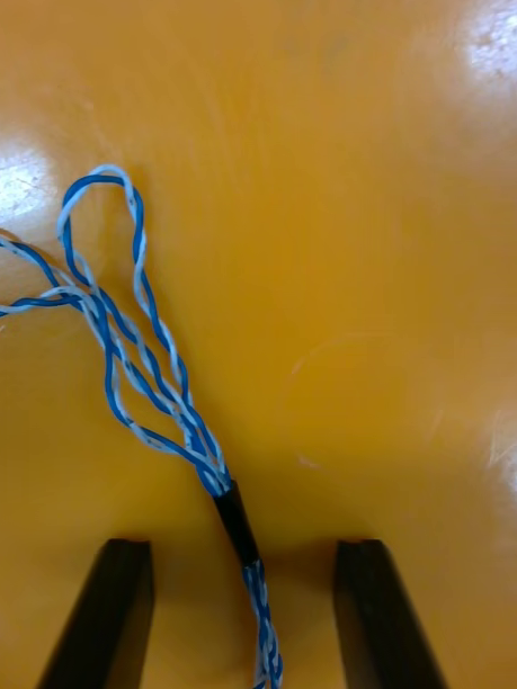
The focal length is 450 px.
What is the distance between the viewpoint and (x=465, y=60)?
0.237 feet

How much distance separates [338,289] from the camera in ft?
0.272

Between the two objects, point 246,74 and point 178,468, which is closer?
point 246,74

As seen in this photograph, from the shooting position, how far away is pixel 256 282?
0.269 ft

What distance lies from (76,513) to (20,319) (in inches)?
1.77

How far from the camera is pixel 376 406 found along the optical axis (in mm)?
91

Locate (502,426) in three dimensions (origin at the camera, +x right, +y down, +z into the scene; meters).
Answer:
(0.050, 0.017, 0.093)

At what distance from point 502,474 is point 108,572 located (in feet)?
0.279

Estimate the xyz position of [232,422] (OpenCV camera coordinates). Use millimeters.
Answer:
(-5, 16, 91)

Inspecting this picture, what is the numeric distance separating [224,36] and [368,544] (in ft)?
0.337

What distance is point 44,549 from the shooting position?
100 millimetres

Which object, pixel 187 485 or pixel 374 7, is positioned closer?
pixel 374 7

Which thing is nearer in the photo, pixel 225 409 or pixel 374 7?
pixel 374 7

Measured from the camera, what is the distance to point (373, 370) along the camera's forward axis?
0.289 feet

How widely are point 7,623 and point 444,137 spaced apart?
0.471 feet

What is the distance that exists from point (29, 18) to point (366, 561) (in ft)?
0.383

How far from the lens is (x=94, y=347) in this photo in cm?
8.5

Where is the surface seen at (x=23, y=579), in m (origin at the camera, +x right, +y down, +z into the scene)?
(-0.056, 0.056, 0.103)

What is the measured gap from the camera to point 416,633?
0.078m

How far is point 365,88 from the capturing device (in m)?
0.072
